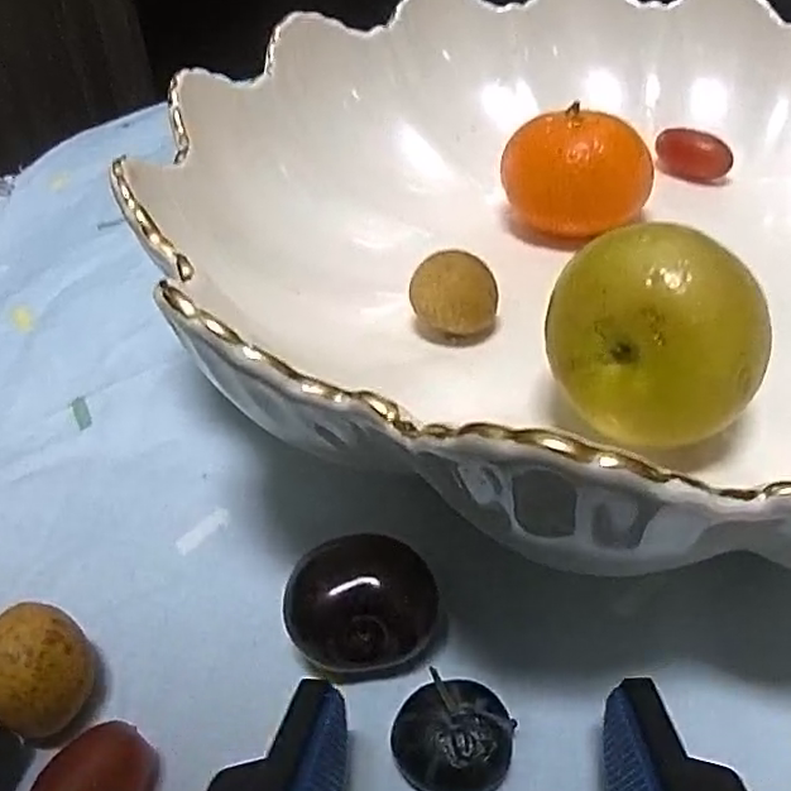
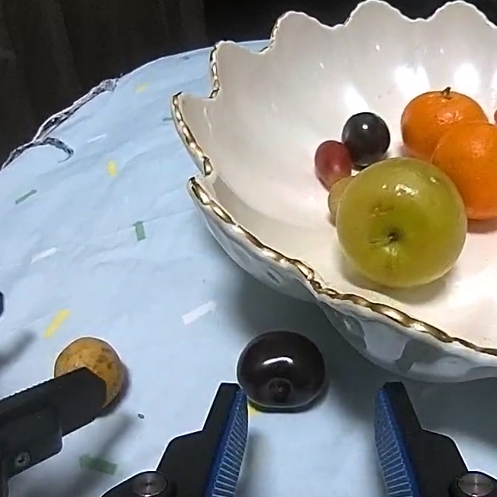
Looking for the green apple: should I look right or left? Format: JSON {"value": "right"}
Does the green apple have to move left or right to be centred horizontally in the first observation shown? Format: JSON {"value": "left"}
